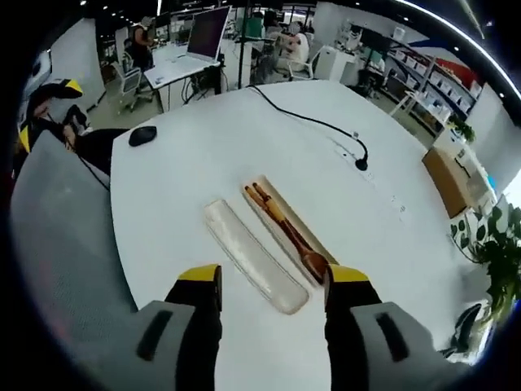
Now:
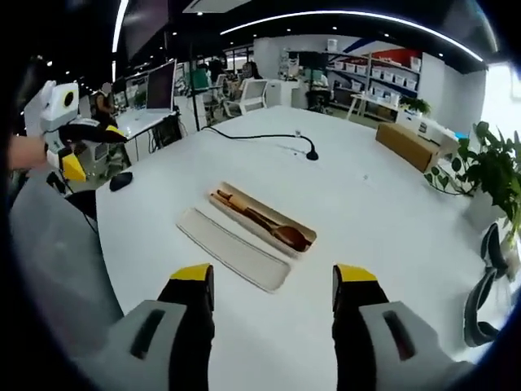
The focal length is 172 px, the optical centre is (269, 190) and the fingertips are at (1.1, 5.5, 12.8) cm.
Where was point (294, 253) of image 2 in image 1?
[316, 284]
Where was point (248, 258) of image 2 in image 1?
[273, 277]
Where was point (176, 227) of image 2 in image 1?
[200, 220]
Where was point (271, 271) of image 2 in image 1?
[291, 296]
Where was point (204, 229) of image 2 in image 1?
[232, 231]
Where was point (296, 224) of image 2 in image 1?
[326, 253]
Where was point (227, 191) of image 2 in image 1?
[265, 188]
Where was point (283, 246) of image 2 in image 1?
[308, 274]
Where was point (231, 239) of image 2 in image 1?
[260, 253]
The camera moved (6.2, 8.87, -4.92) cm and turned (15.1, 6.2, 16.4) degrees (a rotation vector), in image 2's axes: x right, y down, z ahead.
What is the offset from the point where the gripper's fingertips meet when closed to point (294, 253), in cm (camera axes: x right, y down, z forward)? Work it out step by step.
Match in image 1: (316, 284)
Lens distortion: too large to triangulate
Estimated depth ≈ 25.1 cm
Right of the camera ≈ 3.8 cm
Down from the camera ≈ 9.8 cm
From the fingertips = (right, down, depth) − fingertips = (3.8, 9.8, 25.1) − (1.1, 5.5, 12.8) = (2.7, 4.3, 12.3) cm
Would the fingertips close on that exact spot? no
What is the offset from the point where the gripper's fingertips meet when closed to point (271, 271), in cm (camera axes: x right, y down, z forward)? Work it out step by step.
Match in image 1: (291, 296)
Lens distortion: too large to triangulate
Estimated depth ≈ 24.0 cm
Right of the camera ≈ 0.3 cm
Down from the camera ≈ 12.4 cm
From the fingertips = (right, down, depth) − fingertips = (0.3, 12.4, 24.0) − (1.1, 5.5, 12.8) = (-0.8, 6.9, 11.2) cm
Would the fingertips close on that exact spot? no
